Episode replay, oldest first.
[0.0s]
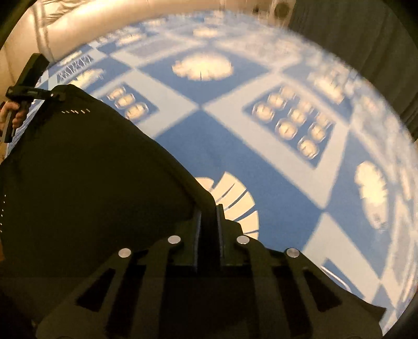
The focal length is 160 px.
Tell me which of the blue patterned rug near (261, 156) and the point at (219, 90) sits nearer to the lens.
blue patterned rug near (261, 156)
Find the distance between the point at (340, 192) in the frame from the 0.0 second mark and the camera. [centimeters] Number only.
17.6
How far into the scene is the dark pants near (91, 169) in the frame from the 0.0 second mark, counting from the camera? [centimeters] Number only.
16.0
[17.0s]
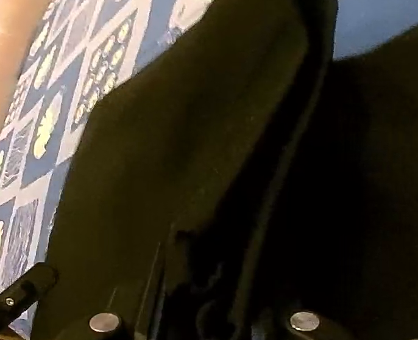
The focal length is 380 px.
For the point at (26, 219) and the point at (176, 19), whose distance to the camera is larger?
point at (26, 219)
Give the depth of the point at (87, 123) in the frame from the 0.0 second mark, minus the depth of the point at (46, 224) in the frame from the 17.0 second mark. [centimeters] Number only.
-30.8
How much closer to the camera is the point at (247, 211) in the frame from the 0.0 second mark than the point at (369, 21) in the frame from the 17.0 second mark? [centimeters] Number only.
3.1
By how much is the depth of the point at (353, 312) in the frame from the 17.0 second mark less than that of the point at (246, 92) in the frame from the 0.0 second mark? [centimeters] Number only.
13.4
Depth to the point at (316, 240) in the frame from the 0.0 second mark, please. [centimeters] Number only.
14.4
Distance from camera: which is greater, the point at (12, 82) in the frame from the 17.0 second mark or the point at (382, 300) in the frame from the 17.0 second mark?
point at (12, 82) in the frame from the 17.0 second mark
